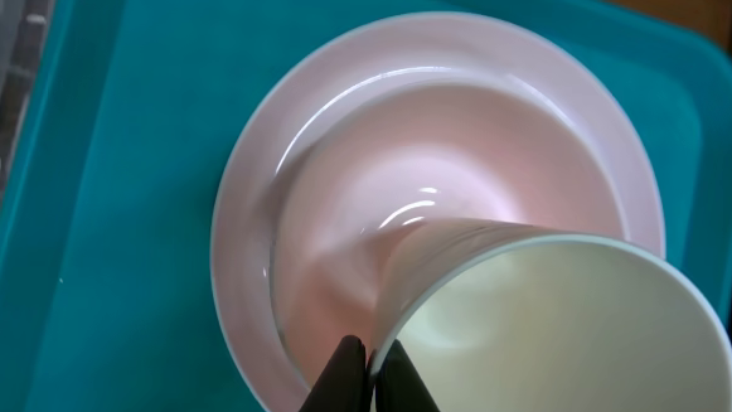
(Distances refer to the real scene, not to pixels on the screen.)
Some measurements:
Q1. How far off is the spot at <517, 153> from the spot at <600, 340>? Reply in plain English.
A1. The spot at <600, 340> and the spot at <517, 153> are 8.3 centimeters apart.

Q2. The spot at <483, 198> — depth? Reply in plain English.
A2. The camera is separated from the spot at <483, 198> by 17.6 centimeters.

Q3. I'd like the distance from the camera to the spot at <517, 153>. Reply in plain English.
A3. The spot at <517, 153> is at a depth of 17.3 centimeters.

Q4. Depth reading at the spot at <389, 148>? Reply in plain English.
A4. The photo places the spot at <389, 148> at a depth of 16.7 centimeters.

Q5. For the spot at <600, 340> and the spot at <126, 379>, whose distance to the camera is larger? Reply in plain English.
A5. In terms of distance to the camera, between the spot at <600, 340> and the spot at <126, 379> the larger belongs to the spot at <126, 379>.

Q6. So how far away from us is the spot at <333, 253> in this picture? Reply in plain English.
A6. The spot at <333, 253> lies at roughly 16.5 centimeters from the camera.

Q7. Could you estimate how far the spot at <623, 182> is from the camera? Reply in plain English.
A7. Measured from the camera, the spot at <623, 182> is 17.3 centimeters away.

